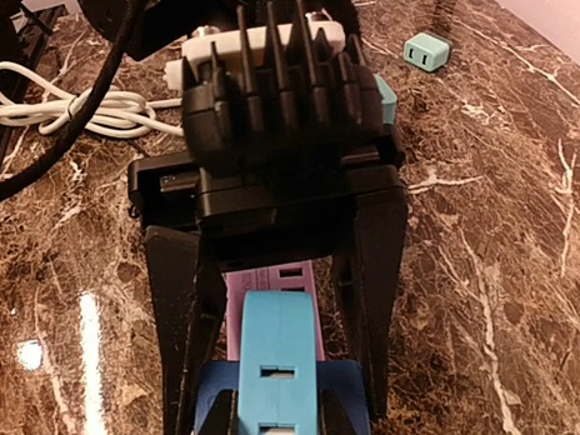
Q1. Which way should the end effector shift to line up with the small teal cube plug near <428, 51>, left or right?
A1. right

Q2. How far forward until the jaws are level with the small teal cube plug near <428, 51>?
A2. about 38.4 centimetres

